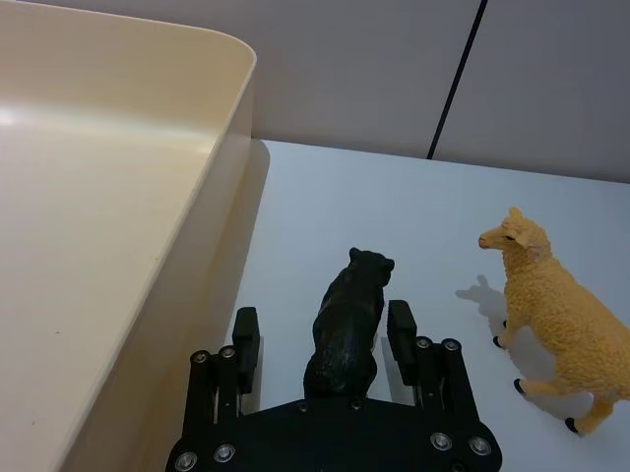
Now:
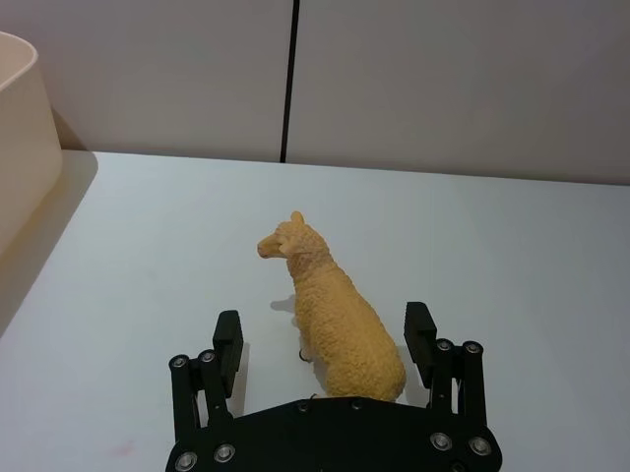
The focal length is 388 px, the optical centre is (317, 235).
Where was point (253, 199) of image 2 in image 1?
[414, 193]
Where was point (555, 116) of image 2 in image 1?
out of view
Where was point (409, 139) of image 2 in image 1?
[563, 143]
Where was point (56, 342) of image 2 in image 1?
[273, 307]
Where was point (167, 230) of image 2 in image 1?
[344, 216]
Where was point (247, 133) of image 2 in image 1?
[404, 129]
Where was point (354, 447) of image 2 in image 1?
on the gripper
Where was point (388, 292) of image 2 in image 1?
hidden
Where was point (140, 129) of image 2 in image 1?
[306, 121]
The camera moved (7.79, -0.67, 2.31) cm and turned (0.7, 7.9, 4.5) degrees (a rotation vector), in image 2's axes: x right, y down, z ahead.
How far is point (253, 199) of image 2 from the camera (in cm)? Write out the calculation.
Match in image 1: (414, 193)
Lens distortion: small
With the camera's turn undone = (414, 193) rotated by (-0.7, -7.9, -4.5) degrees = (355, 194)
Disparity in x = 355 - 253 = 102 px
Pixels from centre = 355 - 317 = 38 px
Depth = (focal length * move right - pixels from centre * move ahead) / disparity = (388 * 7.79 - 38 * 2.31) / 102 = (3022.52 - 87.78) / 102 = 2934.74 / 102 = 28.8 cm
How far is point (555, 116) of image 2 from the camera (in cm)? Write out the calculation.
Match in image 1: out of view, so can't triangulate
Estimated depth ~ 33.3 cm
